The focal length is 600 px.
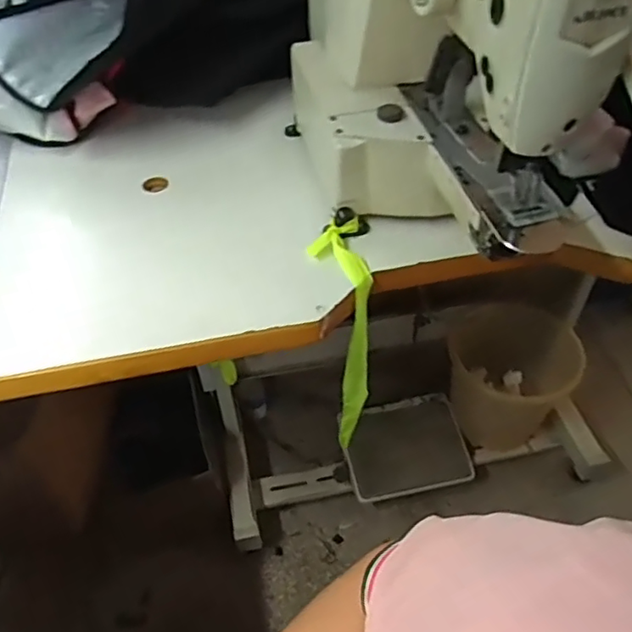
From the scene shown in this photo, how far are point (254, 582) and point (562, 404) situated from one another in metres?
0.79

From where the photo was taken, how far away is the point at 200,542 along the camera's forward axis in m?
1.18

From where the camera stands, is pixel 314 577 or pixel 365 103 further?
pixel 314 577

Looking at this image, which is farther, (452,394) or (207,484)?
(452,394)

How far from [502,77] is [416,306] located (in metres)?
0.75

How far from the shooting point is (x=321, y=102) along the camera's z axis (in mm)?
741

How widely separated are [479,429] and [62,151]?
43.14 inches

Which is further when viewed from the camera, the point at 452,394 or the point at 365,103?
the point at 452,394

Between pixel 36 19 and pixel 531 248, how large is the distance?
2.490ft

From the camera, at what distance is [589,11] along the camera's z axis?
43.6 centimetres

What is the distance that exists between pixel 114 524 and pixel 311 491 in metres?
0.43

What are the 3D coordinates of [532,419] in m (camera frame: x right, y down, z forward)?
(0.508, 0.244, 1.404)

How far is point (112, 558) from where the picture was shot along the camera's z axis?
1097 mm

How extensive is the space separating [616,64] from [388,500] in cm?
105.7

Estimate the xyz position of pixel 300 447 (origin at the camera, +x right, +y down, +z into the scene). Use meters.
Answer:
(-0.039, 0.333, 1.486)

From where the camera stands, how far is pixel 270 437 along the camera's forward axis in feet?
4.91

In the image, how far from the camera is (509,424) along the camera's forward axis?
142.3cm

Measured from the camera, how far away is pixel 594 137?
76.9cm

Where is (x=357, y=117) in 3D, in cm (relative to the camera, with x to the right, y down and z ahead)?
(4.8, -23.0, 71.1)

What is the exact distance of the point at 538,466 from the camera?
4.403 feet

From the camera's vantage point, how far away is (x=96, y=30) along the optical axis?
34.13 inches

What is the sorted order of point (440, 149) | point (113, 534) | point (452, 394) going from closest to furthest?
point (440, 149) → point (113, 534) → point (452, 394)

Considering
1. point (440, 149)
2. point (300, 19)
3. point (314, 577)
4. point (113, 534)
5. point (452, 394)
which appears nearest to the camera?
point (440, 149)
